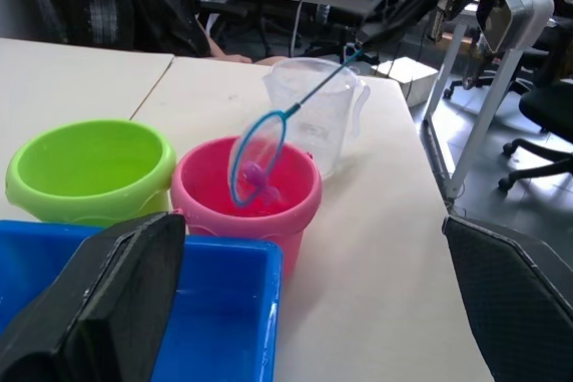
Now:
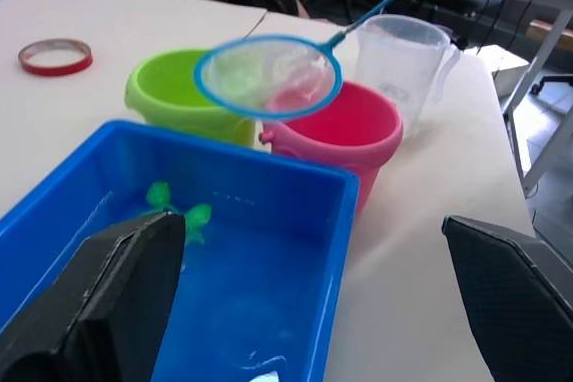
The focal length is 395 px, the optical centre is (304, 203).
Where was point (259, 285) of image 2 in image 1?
[192, 381]
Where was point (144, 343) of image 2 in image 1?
on the gripper
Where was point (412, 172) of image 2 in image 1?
[341, 213]
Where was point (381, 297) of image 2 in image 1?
[325, 364]
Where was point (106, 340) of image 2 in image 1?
on the gripper
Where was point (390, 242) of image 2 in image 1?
[327, 297]
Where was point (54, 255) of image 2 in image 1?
out of view
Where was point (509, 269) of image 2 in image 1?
on the gripper
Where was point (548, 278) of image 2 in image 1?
on the gripper
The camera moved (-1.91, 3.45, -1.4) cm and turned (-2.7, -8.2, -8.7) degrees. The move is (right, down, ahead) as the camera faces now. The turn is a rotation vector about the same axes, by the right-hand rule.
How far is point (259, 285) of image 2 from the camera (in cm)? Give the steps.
Match in image 1: (192, 381)
Lens distortion: small
Without the rotation = (192, 381) rotated by (2.7, 8.2, 8.7) degrees = (230, 340)
Shift in y = 340 - 285 = 55 px
Pixels from centre = 340 - 203 = 137 px
Depth = (focal length * move down - pixels from centre * move ahead) / shift = (395 * 3.45 - 137 * (-1.4)) / 55 = (1362.75 - (-191.8)) / 55 = 1554.55 / 55 = 28.3 cm
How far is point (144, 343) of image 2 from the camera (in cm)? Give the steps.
Match in image 1: it moves with the camera, so can't triangulate
Estimated depth: about 7.0 cm
